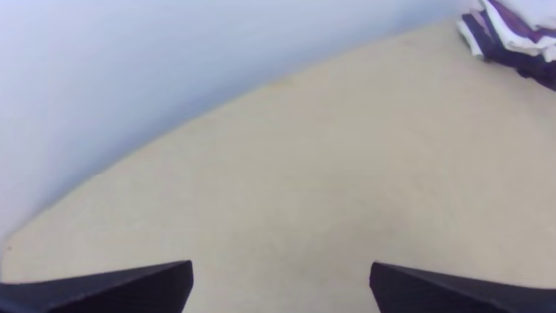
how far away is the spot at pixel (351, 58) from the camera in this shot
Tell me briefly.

Estimated at 565 millimetres.

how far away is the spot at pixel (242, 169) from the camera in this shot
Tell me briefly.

Estimated at 392 millimetres.

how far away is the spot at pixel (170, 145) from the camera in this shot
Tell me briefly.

Estimated at 454 millimetres.

